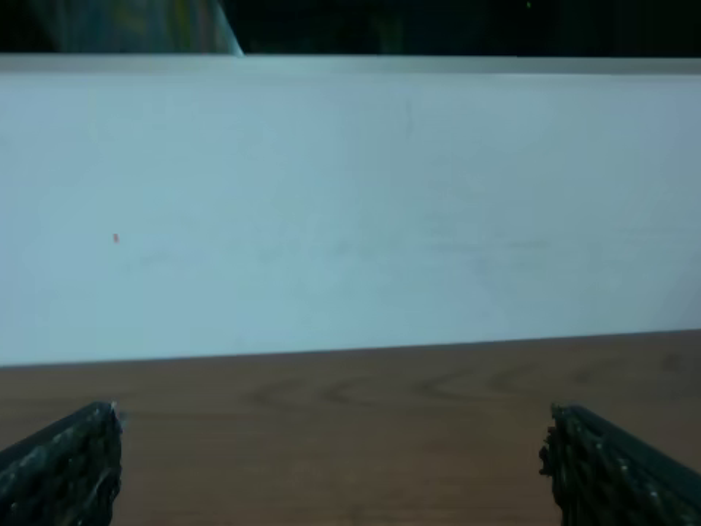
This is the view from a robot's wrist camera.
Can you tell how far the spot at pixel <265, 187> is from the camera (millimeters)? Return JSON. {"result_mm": 577}
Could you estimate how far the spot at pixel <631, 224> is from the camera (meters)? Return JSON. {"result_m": 0.666}
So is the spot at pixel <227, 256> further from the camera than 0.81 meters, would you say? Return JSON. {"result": false}
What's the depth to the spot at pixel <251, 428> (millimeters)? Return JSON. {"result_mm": 491}
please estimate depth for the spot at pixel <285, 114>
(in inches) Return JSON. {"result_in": 21.9}
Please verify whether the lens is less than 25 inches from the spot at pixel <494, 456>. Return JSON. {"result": true}
